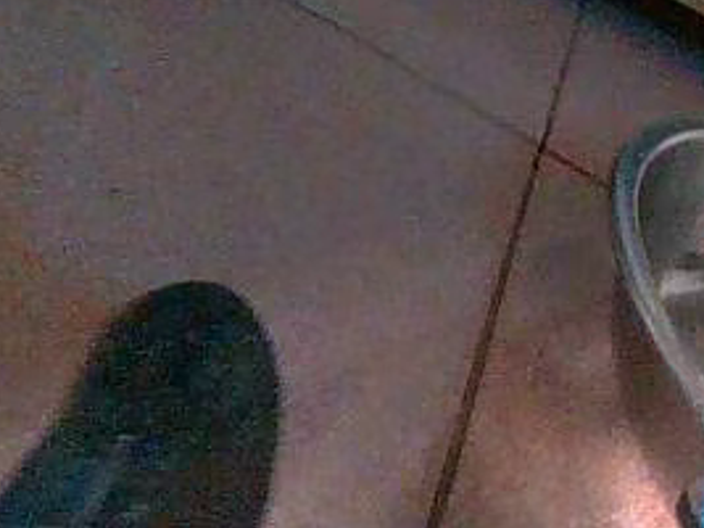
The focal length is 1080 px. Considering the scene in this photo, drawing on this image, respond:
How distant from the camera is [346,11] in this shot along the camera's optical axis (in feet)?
0.793

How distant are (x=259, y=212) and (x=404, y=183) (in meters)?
0.037

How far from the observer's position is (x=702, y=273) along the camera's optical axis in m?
0.207

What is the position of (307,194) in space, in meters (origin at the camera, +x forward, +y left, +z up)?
(0.183, 0.007, 0.012)

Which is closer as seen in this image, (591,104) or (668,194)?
(668,194)

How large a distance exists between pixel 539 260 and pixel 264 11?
77 millimetres

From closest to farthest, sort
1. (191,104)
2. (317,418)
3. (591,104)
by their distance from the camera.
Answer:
(317,418), (191,104), (591,104)

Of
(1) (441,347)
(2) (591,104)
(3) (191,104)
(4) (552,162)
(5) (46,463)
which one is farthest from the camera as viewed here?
(2) (591,104)

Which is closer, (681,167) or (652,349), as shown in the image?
(652,349)

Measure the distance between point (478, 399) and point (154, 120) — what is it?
0.069 metres

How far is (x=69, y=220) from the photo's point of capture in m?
0.153

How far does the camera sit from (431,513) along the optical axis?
0.139 meters

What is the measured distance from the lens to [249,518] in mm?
93

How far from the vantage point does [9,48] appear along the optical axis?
177 mm

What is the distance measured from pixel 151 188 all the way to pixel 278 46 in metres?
0.062

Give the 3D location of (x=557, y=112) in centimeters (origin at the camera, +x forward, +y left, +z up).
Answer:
(25.6, -5.0, 3.7)

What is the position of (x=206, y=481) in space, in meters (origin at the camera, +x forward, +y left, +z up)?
(0.082, 0.011, -0.016)

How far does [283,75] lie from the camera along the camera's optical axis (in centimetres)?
21.0

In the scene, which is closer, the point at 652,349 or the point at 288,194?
the point at 652,349

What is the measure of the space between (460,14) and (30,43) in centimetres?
12.2

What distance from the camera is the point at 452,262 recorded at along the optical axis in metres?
0.187

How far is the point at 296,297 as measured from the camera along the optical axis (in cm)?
16.1

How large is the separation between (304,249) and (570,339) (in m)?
0.050
